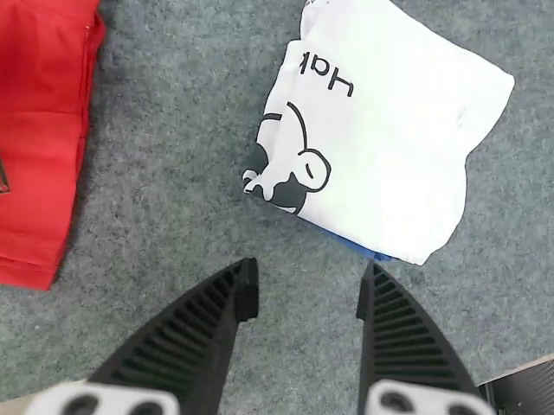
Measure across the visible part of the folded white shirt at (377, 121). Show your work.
True size ≈ 15.4 cm
Endpoints: (333, 235), (417, 22)
Size in pixels = √((417 − 333)² + (235 − 22)²) = 229 px
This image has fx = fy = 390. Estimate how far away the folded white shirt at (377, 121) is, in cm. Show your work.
Distance = focal length × true size / size in pixels = 390 × 15.4 / 229 = 26.2 cm
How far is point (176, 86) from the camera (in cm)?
27.1
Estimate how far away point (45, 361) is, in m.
0.26
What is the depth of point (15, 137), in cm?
24.0
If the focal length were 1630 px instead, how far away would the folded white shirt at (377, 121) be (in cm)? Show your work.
Distance = focal length × true size / size in pixels = 1630 × 15.4 / 229 = 109.6 cm
